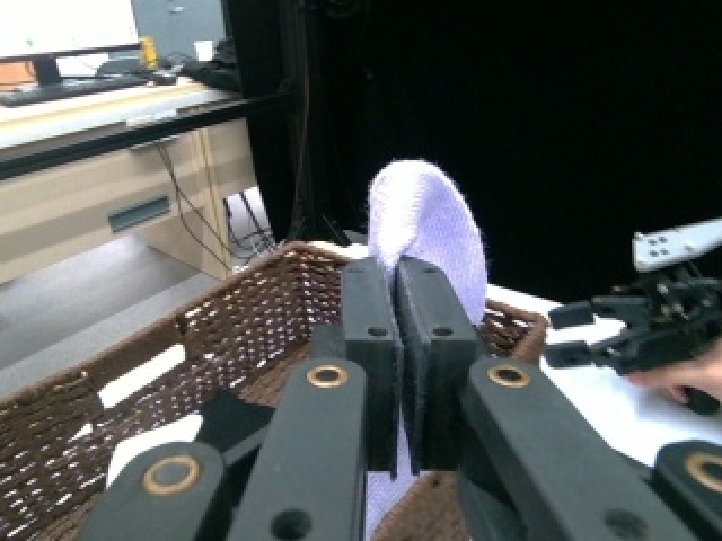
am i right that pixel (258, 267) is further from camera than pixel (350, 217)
No

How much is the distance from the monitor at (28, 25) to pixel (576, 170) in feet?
5.6 ft

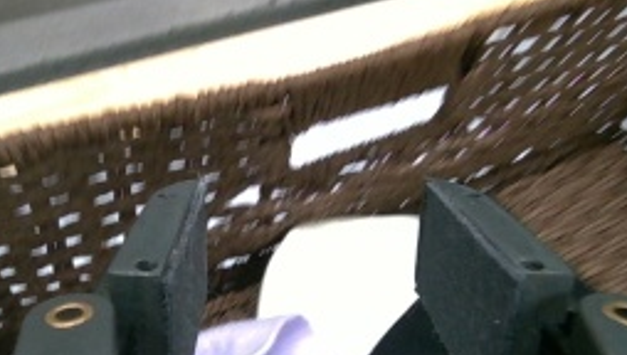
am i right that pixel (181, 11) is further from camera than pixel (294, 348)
Yes

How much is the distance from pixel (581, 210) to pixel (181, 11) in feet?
4.5 ft

